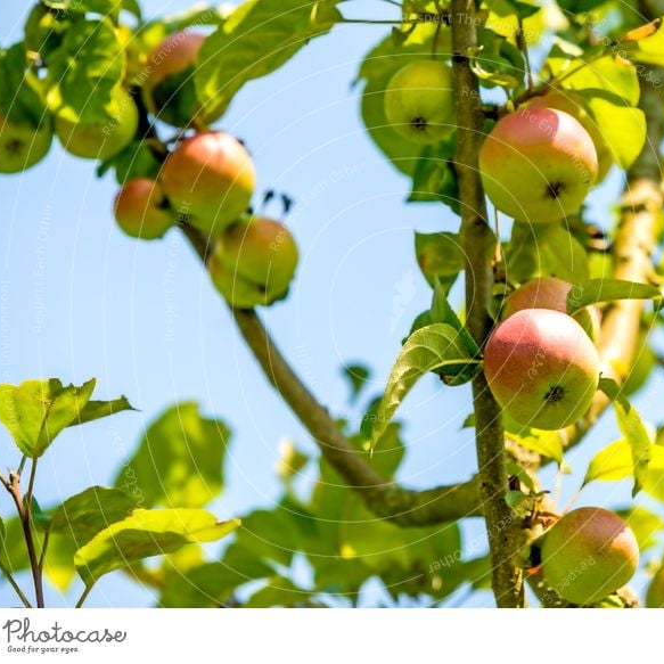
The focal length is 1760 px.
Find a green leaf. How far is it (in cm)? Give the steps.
Location: (147, 539)
Edges: (74, 560), (238, 519)
Span in the image = sqrt((238 - 74)^2 + (560 - 519)^2) = 169 px
Actual span ≈ 8.6 cm
Depth = focal length * actual span / span in the image = 1760 * 8.6 / 169 = 89.6 cm
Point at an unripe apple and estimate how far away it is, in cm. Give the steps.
Location: (541, 368)
Edges: (514, 313), (570, 424)
Span in the image = sqrt((570 - 514)^2 + (424 - 313)^2) = 124 px
Actual span ≈ 6.0 cm
Depth = focal length * actual span / span in the image = 1760 * 6.0 / 124 = 85.2 cm
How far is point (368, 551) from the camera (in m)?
1.237
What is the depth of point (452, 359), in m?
0.871
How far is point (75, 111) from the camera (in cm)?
109.9
